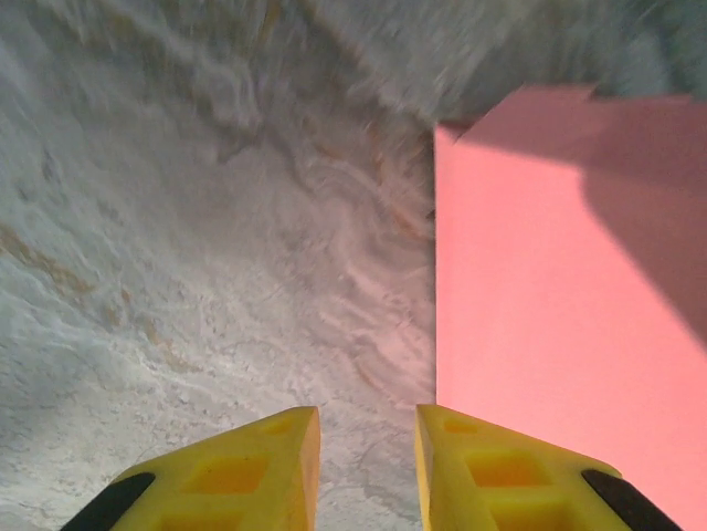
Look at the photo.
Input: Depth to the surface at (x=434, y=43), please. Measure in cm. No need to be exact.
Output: 18 cm
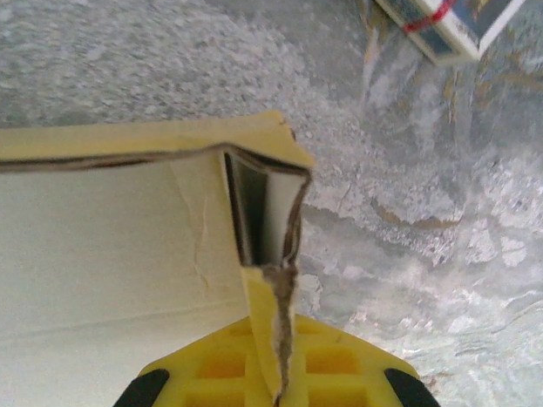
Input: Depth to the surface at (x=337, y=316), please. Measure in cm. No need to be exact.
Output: 14 cm
